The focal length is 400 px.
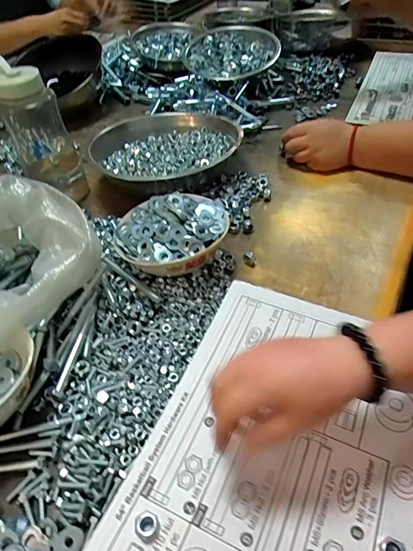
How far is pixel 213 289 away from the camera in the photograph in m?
0.485

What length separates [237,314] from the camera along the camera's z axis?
0.426 meters

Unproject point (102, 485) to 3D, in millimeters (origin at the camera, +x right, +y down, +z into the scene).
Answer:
(-90, 181, 342)

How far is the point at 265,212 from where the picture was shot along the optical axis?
1.981ft

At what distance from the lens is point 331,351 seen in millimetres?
270

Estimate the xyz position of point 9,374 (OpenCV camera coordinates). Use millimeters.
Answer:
(-206, 103, 413)

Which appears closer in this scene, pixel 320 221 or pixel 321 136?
pixel 320 221

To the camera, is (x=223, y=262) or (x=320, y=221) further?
(x=320, y=221)

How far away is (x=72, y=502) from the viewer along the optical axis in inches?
13.15

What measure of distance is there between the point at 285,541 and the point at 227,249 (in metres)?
0.347

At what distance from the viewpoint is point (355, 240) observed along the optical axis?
0.545 meters

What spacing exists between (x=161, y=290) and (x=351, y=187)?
1.196ft

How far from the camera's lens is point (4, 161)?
793 mm

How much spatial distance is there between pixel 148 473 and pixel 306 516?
12.8 centimetres

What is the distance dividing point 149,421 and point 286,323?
0.549ft

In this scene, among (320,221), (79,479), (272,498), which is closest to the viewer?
(272,498)

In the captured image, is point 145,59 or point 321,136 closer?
point 321,136

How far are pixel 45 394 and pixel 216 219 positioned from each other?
277mm

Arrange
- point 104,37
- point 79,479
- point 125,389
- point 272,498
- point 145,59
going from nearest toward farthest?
point 272,498 → point 79,479 → point 125,389 → point 145,59 → point 104,37

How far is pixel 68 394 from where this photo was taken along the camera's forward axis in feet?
1.344

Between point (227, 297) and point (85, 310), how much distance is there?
0.167 meters

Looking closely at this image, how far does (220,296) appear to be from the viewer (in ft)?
1.571

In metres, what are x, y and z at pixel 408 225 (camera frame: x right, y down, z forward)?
(0.282, -0.071, 0.552)
